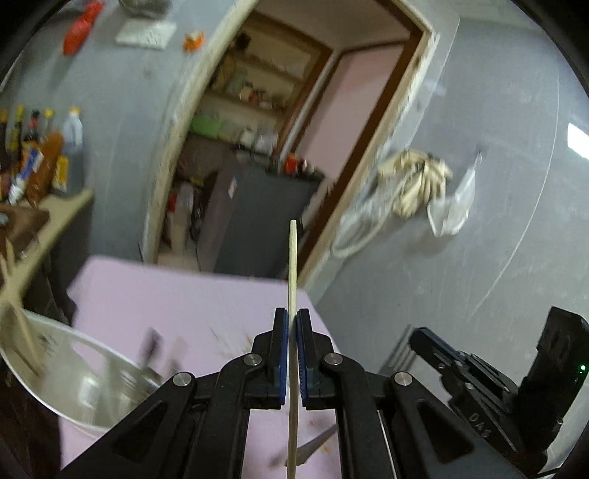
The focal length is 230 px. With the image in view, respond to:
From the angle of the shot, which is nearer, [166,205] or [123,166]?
[123,166]

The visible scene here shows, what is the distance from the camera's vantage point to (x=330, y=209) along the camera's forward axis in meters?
0.983

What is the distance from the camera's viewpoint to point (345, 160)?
1197 mm

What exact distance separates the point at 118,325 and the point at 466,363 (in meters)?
0.402

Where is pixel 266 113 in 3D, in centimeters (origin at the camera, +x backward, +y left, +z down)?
(-172.7, 21.8, -128.0)

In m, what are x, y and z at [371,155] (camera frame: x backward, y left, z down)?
(-0.820, -0.327, -0.414)

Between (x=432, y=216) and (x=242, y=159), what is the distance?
3.266 feet

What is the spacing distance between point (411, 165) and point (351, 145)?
1.854 ft

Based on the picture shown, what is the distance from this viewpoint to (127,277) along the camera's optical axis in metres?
0.323

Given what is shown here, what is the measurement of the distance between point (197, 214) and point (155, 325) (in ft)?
4.809

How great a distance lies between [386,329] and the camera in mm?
798

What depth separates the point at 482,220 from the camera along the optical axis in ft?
1.736

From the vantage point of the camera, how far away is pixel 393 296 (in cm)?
80.0

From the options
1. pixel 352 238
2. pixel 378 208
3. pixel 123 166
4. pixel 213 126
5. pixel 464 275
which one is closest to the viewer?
pixel 123 166

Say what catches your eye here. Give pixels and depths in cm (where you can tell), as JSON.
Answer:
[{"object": "pink flowered cloth", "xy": [191, 306], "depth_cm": 36.4}, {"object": "fork", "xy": [399, 350], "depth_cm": 72.5}, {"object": "dark cabinet", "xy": [258, 225], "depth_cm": 122.7}, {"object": "pale wooden chopstick", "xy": [293, 265], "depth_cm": 13.6}, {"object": "metal bowl", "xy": [74, 383]}]

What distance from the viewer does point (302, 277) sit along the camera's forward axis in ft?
3.609

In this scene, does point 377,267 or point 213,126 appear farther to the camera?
point 213,126

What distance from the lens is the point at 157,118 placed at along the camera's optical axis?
46.4 cm
